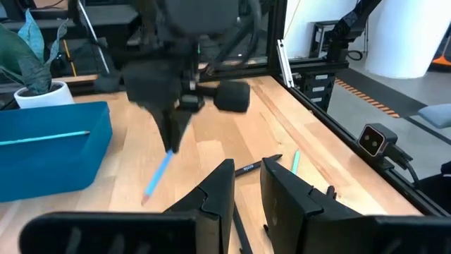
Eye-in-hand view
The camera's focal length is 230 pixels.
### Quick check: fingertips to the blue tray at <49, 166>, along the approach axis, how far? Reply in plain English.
In the pointing direction, the distance still to close between the jaws and the blue tray at <49, 166> is 18.0 cm.

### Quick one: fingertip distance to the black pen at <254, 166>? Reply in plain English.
Measured at the fingertips, my distance to the black pen at <254, 166> is 27.9 cm.

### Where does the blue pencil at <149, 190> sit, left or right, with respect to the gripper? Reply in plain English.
Relative to the gripper, the blue pencil at <149, 190> is on the left.

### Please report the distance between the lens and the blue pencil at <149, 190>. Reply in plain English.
From the lens, the blue pencil at <149, 190> is about 35.1 cm away.

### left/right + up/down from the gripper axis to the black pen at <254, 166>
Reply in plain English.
In the tool frame, pointing the fingers straight at the black pen at <254, 166> calls for a shift of 3.4 cm right and 13.3 cm down.

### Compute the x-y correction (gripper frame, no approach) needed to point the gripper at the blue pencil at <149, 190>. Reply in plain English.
To line the gripper up with the blue pencil at <149, 190> in its own frame, it should move 13.1 cm left and 15.4 cm down.

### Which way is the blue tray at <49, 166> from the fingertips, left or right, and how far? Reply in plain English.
To line the gripper up with the blue tray at <49, 166>, it needs to move 25.9 cm left.

